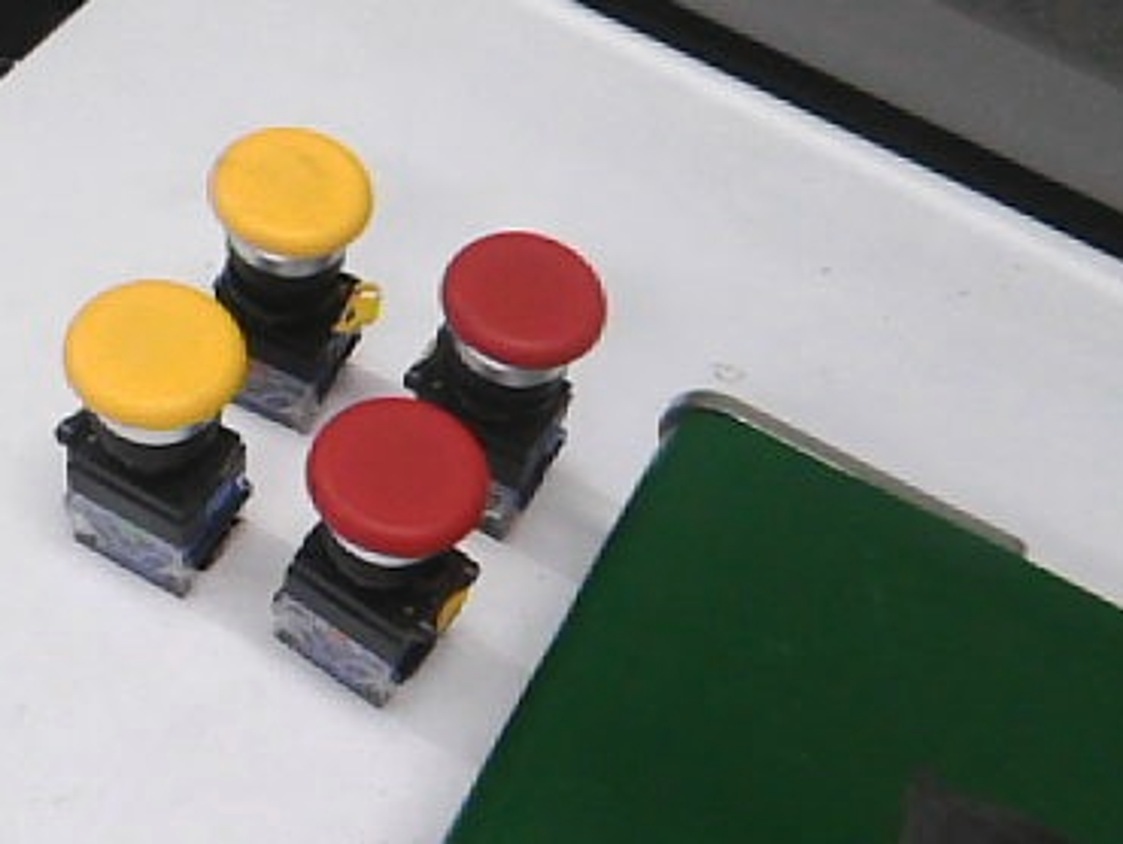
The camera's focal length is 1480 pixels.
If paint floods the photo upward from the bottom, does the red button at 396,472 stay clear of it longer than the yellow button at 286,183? no
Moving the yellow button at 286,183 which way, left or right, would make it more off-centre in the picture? left
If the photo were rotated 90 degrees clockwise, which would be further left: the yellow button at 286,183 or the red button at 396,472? the red button
